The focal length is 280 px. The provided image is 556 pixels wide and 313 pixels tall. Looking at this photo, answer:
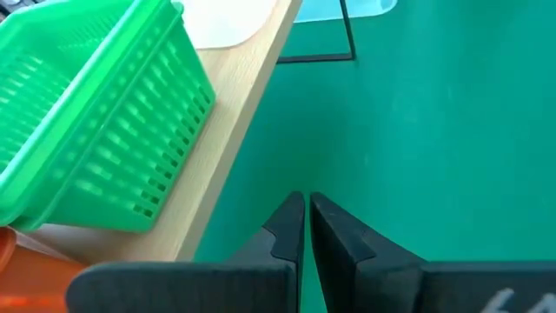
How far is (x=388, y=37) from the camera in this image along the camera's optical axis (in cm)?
36.2

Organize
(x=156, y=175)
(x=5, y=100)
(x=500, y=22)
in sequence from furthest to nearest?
(x=500, y=22) > (x=5, y=100) > (x=156, y=175)

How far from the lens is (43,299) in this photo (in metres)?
0.108

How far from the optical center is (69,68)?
206mm

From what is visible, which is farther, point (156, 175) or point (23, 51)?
point (23, 51)

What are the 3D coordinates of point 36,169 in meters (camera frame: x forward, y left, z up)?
(0.090, 0.078, -0.003)

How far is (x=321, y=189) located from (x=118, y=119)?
0.213 meters

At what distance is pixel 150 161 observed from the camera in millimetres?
137

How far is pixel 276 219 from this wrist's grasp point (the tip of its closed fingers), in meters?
0.032

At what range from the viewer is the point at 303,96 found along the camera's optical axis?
37.0cm

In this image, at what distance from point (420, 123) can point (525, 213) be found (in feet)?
0.382

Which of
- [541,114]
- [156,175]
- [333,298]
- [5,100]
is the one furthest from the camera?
[541,114]

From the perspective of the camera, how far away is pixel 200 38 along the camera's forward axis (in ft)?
0.746

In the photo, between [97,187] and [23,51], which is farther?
[23,51]

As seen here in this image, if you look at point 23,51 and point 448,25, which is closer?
point 23,51

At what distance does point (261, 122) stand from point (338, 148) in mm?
116

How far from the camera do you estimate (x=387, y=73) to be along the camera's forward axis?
1.097 ft

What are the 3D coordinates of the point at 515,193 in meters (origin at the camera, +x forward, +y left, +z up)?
(0.223, -0.189, -0.027)

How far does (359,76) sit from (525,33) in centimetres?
17.0

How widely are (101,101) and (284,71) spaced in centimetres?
33.0

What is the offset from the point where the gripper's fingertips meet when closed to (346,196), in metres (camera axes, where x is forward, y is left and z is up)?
(0.168, -0.055, -0.017)

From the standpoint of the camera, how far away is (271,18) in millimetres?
204

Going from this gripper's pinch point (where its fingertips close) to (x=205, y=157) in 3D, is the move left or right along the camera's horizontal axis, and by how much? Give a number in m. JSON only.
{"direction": "left", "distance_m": 0.052}

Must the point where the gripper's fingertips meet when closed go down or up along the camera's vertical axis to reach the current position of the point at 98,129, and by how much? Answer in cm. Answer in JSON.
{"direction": "up", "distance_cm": 3.1}

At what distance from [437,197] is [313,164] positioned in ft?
0.407

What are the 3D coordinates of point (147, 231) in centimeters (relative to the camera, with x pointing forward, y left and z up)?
(14.5, 6.9, -3.7)

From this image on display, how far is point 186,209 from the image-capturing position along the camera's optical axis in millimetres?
145
